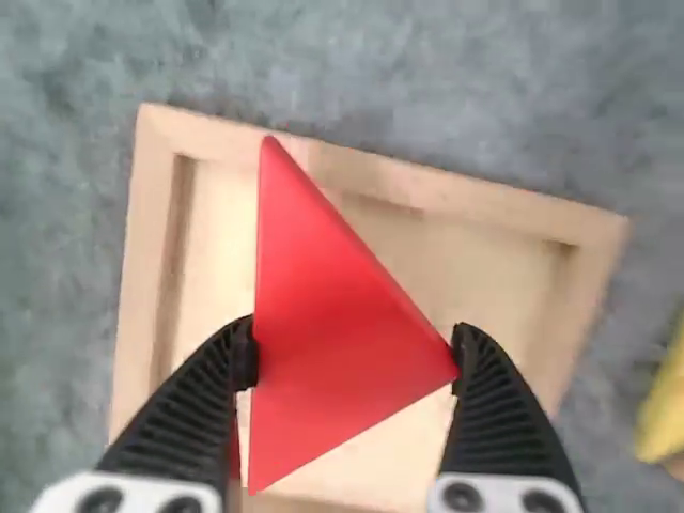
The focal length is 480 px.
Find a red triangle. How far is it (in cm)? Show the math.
Location: (350, 353)
Endpoints: (255, 315), (427, 321)
Span in pixels = sqrt((427 - 255)^2 + (321 - 315)^2) = 172 px
Physical span ≈ 3.9 cm
Distance = focal length * physical span / span in pixels = 480 * 3.9 / 172 = 10.9 cm
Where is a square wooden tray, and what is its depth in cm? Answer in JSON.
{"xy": [516, 262], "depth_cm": 14.0}
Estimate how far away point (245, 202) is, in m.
0.14
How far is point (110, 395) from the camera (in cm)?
15.8
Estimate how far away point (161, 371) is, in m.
0.15
